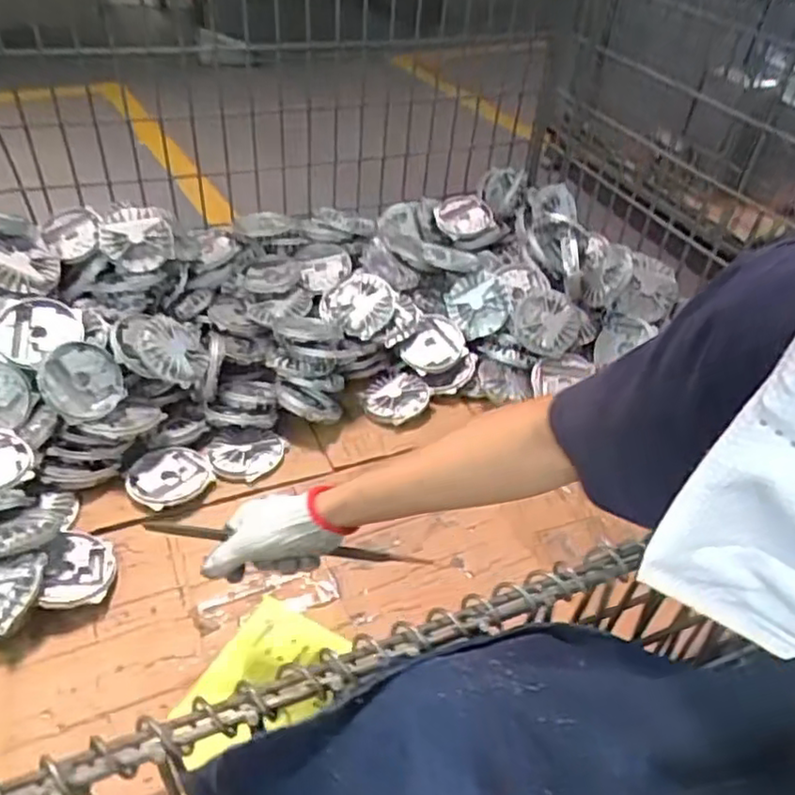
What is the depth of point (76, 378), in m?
0.895
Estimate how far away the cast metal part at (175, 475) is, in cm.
91.9
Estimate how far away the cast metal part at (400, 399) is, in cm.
103.4
